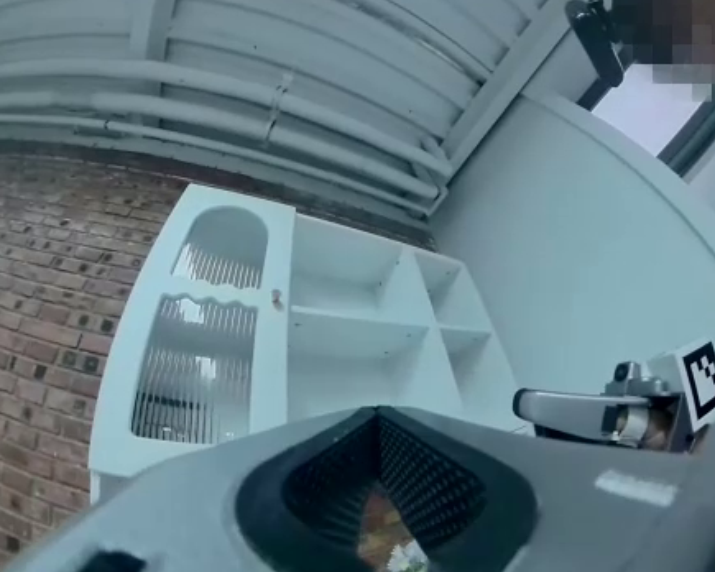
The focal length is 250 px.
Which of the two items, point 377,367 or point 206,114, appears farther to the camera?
point 206,114

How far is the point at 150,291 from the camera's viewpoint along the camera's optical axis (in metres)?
0.377

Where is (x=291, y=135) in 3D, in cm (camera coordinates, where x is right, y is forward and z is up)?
(-30.7, 103.3, 69.6)

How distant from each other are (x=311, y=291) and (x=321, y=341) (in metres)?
0.264

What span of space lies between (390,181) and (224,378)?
1.186 m

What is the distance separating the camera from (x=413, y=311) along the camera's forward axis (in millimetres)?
757

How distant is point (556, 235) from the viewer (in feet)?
2.948

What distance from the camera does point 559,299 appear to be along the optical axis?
85.6cm

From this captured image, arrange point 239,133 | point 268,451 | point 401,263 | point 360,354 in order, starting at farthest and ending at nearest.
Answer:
point 239,133
point 401,263
point 360,354
point 268,451

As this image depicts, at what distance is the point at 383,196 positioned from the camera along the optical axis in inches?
54.12

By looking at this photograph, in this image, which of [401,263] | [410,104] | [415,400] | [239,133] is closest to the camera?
[415,400]

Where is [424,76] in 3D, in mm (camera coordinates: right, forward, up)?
(380, 1160, 1220)

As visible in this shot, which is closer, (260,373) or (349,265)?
(260,373)

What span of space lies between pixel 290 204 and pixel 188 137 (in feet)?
1.957

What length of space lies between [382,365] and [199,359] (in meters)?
0.547

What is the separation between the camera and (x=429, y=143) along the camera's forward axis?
1447 millimetres

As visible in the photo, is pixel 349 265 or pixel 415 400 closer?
pixel 415 400

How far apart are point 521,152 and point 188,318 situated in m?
1.589

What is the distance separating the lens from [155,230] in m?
0.772

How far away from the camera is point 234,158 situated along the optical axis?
45.75 inches

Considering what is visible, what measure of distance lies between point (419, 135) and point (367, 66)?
55.3 centimetres

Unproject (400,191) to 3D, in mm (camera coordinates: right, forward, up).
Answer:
(255, 1429, 572)

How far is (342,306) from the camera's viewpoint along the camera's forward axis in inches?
34.94
